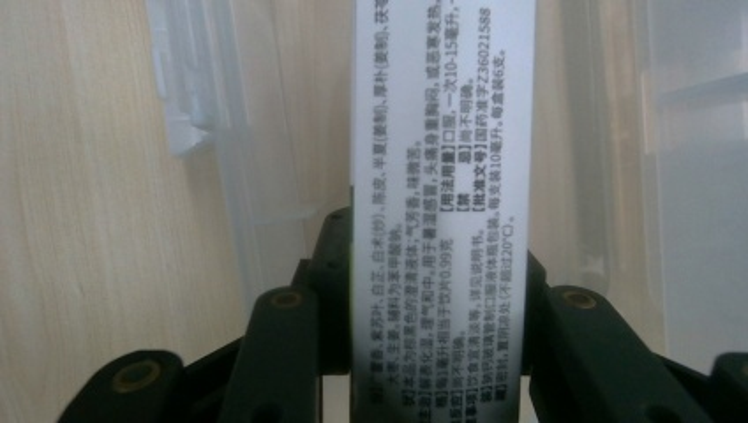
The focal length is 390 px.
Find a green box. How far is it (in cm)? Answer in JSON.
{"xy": [441, 177], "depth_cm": 6.5}
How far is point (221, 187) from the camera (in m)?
0.211
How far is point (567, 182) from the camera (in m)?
0.226
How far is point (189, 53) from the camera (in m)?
0.201
